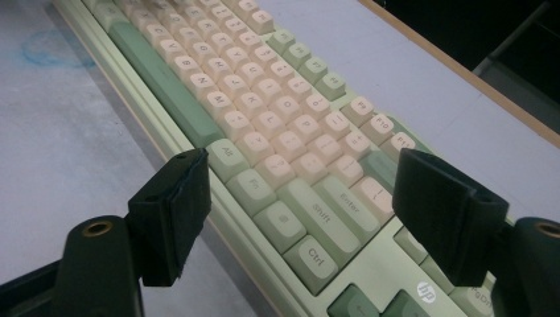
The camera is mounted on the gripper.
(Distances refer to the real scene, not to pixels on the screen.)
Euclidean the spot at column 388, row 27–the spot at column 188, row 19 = 30.3 centimeters
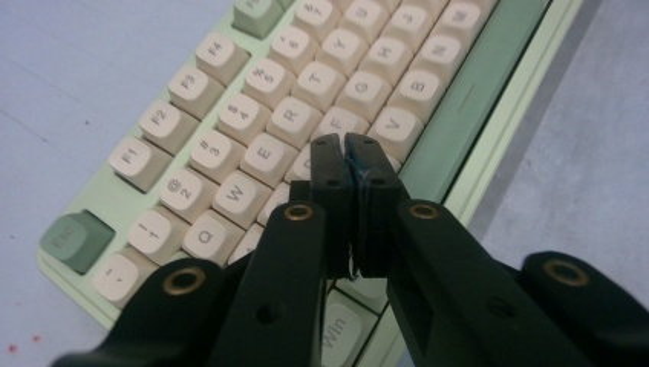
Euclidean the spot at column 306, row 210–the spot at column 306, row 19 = 10.1 centimeters
